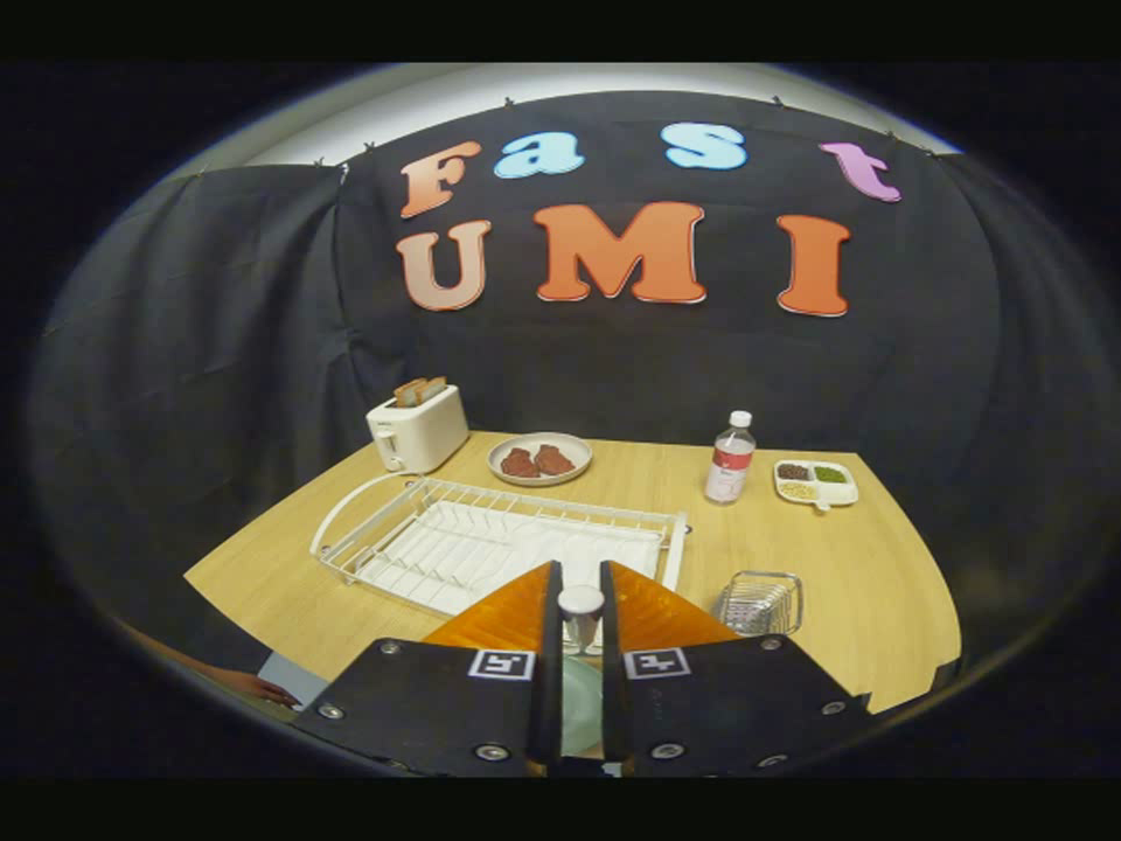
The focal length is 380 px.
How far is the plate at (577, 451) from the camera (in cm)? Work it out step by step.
True size ~ 19.7 cm
Edge pixels: (488, 459), (590, 459)
Size in the image = 590 - 488 = 102 px
Depth = focal length * true size / size in the image = 380 * 19.7 / 102 = 73.4 cm
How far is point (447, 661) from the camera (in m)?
0.07
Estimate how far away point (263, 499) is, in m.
0.86
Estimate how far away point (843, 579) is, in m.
0.38
